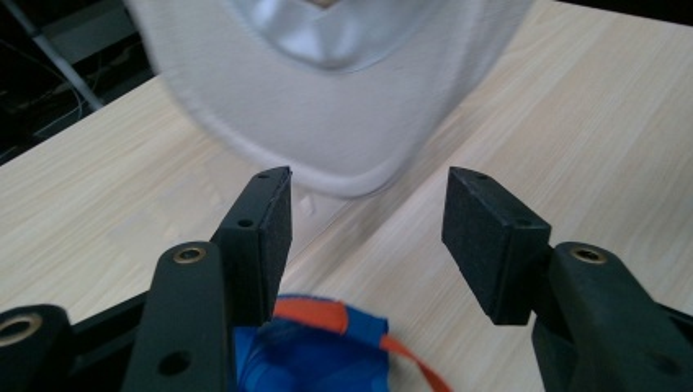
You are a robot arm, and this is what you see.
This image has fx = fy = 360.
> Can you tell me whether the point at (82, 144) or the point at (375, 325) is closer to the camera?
point at (375, 325)
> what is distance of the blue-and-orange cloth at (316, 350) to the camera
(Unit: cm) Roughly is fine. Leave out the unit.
22
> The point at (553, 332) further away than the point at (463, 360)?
No
